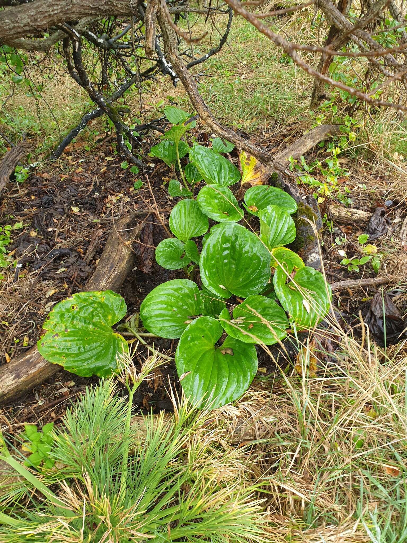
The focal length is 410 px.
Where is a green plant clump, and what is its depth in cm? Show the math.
Position in the image: (219, 278)
Edges: (106, 373), (279, 189)
Span in pixels = sqrt((279 - 106)^2 + (373 - 189)^2) = 253 px
Physical span: about 80.1 cm
Depth = focal length * physical span / span in pixels = 410 * 80.1 / 253 = 129.8 cm
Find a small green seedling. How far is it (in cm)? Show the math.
Position in the image: (38, 445)
Edges: (34, 424), (39, 466)
Span in pixels = sqrt((39 - 34)^2 + (466 - 424)^2) = 42 px
Physical span: about 10.9 cm
Depth = focal length * physical span / span in pixels = 410 * 10.9 / 42 = 106.4 cm
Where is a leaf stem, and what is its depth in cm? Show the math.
Position in the image: (180, 167)
Edges: (175, 142), (188, 191)
Span in pixels = sqrt((188 - 175)^2 + (191 - 142)^2) = 51 px
Physical span: about 20.8 cm
Depth = focal length * physical span / span in pixels = 410 * 20.8 / 51 = 167.2 cm
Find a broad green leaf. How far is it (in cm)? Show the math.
Position in the image: (213, 363)
Edges: (187, 327), (238, 397)
Span in pixels = sqrt((238 - 187)^2 + (397 - 327)^2) = 87 px
Physical span: about 24.9 cm
Depth = focal length * physical span / span in pixels = 410 * 24.9 / 87 = 117.3 cm
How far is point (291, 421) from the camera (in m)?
1.18
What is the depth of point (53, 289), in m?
1.55
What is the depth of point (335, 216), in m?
1.76
